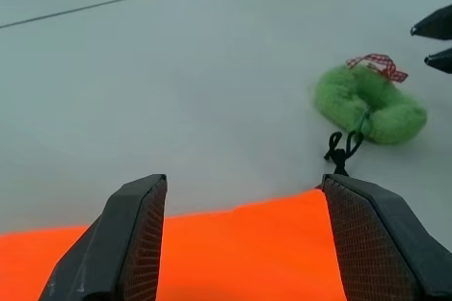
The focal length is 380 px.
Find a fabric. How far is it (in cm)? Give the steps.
Position in the image: (346, 93)
Edges: (327, 73), (409, 139)
Span in pixels = sqrt((409 - 327)**2 + (139 - 73)**2) = 105 px
Real span ~ 7.0 cm
Depth = focal length * real span / span in pixels = 380 * 7.0 / 105 = 25.3 cm
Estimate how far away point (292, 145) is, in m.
0.230
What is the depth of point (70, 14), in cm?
26.4
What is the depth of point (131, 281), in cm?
6.5
